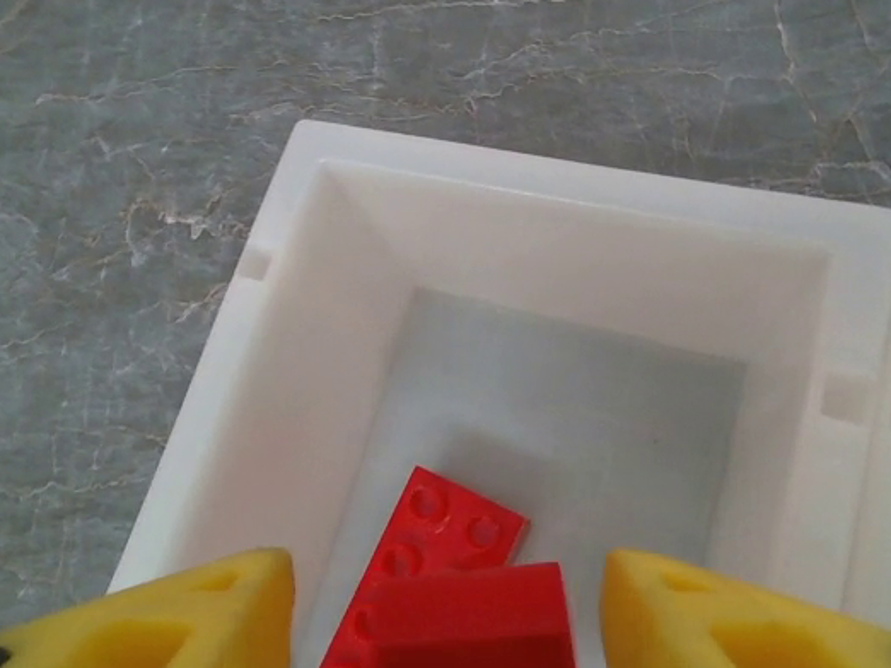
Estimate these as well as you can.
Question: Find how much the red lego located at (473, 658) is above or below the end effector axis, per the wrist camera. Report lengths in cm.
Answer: down by 0.9 centimetres

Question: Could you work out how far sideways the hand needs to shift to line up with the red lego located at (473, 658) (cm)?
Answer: right by 0.3 centimetres

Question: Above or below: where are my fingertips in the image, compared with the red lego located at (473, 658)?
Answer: above

